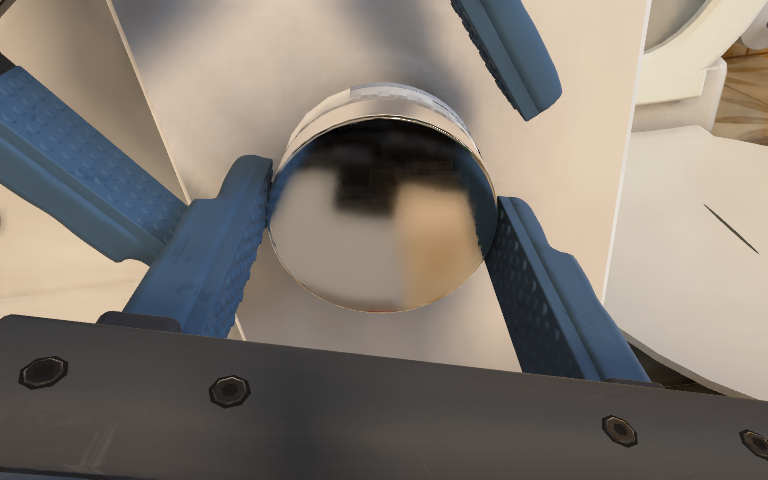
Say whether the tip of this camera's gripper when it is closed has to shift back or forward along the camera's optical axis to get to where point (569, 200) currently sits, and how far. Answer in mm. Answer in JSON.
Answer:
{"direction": "forward", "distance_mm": 40}

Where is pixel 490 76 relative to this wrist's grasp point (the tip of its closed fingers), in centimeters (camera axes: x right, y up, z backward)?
(3.7, 4.5, -1.3)

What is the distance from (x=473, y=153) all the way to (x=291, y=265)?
6.4cm

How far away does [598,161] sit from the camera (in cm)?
18.4

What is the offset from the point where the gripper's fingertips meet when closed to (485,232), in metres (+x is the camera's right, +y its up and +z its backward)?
(0.031, -0.009, 0.008)

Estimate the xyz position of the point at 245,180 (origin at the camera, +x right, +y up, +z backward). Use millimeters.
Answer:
(-36, 16, -127)

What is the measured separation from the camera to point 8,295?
32.1cm

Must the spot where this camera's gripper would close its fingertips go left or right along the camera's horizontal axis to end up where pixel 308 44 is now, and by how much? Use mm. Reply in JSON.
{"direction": "left", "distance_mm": 24}

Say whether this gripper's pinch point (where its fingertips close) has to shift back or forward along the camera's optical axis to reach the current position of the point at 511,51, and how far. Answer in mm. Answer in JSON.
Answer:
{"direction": "back", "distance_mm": 53}

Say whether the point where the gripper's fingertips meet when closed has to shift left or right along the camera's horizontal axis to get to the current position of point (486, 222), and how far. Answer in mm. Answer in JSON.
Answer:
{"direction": "right", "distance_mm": 31}

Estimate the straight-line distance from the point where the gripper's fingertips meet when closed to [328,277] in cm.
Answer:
2.8

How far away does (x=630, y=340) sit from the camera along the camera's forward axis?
390 mm

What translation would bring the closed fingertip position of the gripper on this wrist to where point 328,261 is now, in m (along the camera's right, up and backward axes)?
(-0.017, -0.018, 0.003)

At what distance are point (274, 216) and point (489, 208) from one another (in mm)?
62

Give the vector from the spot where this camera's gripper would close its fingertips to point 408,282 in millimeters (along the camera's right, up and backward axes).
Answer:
(8, -25, -2)

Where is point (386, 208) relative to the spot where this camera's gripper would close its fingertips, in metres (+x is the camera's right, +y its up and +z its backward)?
(0.001, -0.002, 0.013)

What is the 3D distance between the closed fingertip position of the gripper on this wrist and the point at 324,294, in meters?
0.034

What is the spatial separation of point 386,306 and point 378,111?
6.5cm

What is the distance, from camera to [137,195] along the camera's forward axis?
0.123 m

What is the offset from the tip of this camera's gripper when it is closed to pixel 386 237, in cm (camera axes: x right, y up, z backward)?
(0.1, -1.0, 0.8)
